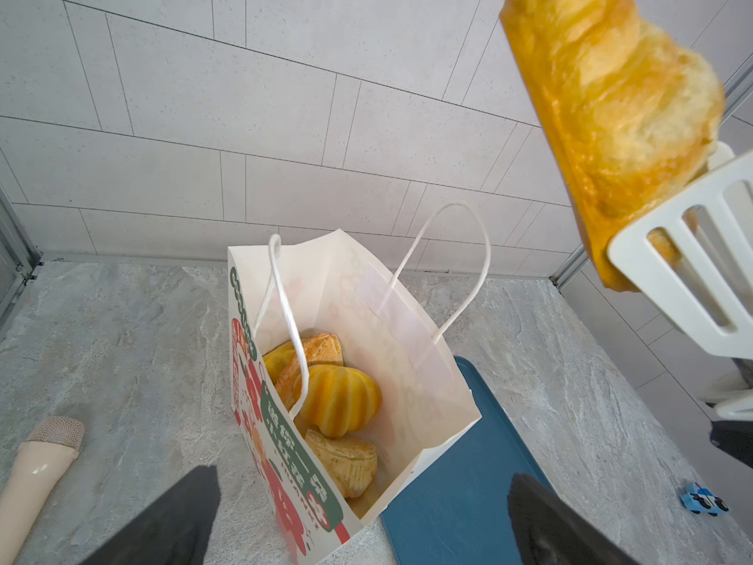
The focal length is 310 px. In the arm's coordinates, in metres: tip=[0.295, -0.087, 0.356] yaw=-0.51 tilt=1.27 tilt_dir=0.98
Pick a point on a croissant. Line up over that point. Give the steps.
Croissant: pixel (612, 121)
Spot straight below the gripper: below the image
Offset right in the image ≈ 0.056 m
Offset up in the image ≈ 0.074 m
Image right, in the arm's axes = (cos(yaw), sin(yaw)) = (cos(-0.51), sin(-0.51)) = (0.873, -0.488)
Image up, in the arm's axes = (-sin(yaw), cos(yaw)) = (0.488, 0.873)
Move = offset right × image right + offset up × image up = 0.056 × (0.873, -0.488) + 0.074 × (0.488, 0.873) = (0.085, 0.037) m
New position = tip + move = (0.295, -0.087) + (0.085, 0.037) = (0.380, -0.050) m
Distance to move = √(0.085² + 0.037²) = 0.093 m
Already lined up (within 0.02 m)? 0.093 ≥ 0.02, so no
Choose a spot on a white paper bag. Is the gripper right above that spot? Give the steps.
White paper bag: pixel (416, 343)
Spot straight below the gripper: below the image
Offset right in the image ≈ 0.080 m
Offset up in the image ≈ 0.146 m
Image right, in the arm's axes = (cos(yaw), sin(yaw)) = (cos(-0.51), sin(-0.51)) = (0.873, -0.488)
Image up, in the arm's axes = (-sin(yaw), cos(yaw)) = (0.488, 0.873)
Move = offset right × image right + offset up × image up = 0.080 × (0.873, -0.488) + 0.146 × (0.488, 0.873) = (0.141, 0.088) m
New position = tip + move = (0.295, -0.087) + (0.141, 0.088) = (0.436, 0.001) m
Distance to move = √(0.141² + 0.088²) = 0.166 m
Lined up (within 0.02 m)? 0.166 ≥ 0.02, so no
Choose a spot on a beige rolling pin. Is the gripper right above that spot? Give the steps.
Beige rolling pin: pixel (27, 484)
Spot straight below the gripper: below the image
Offset right in the image ≈ -0.254 m
Offset up in the image ≈ 0.072 m
Image right, in the arm's axes = (cos(yaw), sin(yaw)) = (cos(-0.51), sin(-0.51)) = (0.873, -0.488)
Image up, in the arm's axes = (-sin(yaw), cos(yaw)) = (0.488, 0.873)
Move = offset right × image right + offset up × image up = -0.254 × (0.873, -0.488) + 0.072 × (0.488, 0.873) = (-0.187, 0.187) m
New position = tip + move = (0.295, -0.087) + (-0.187, 0.187) = (0.108, 0.100) m
Distance to move = √((-0.187)² + 0.187²) = 0.264 m
Lined up (within 0.02 m)? 0.264 ≥ 0.02, so no
